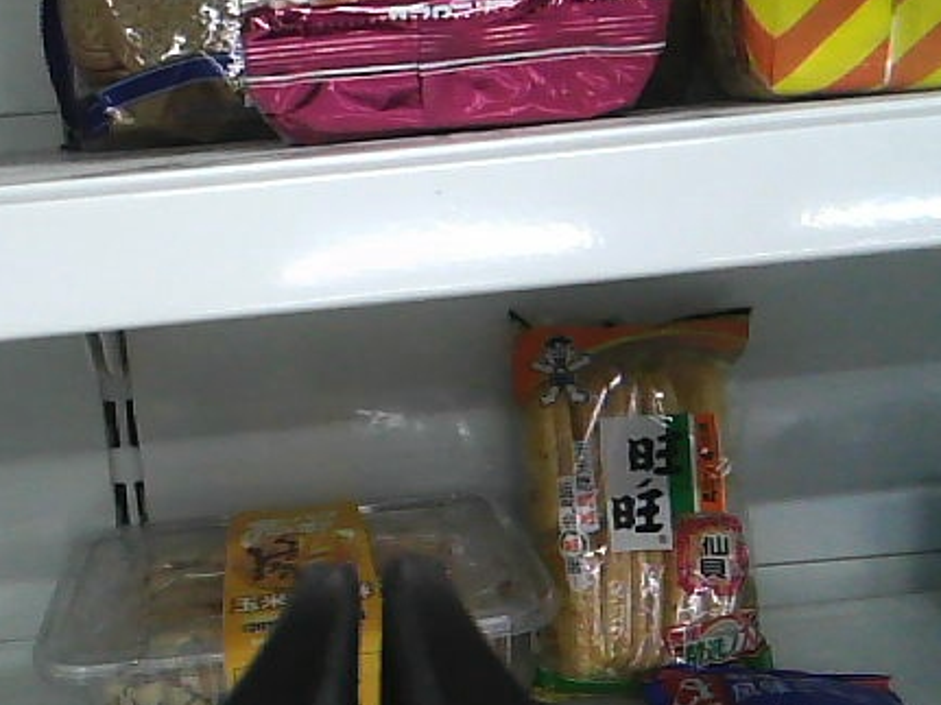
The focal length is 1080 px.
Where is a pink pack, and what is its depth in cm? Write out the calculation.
Position in the image: (459, 55)
Endpoints: (248, 74), (661, 37)
Span in pixels = √((661 - 248)² + (74 - 37)²) = 415 px
True span ≈ 11.9 cm
Depth = focal length × true span / span in pixels = 1080 × 11.9 / 415 = 31.0 cm
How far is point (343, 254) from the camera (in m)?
0.221
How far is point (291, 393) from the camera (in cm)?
60.9
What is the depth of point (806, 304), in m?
0.622
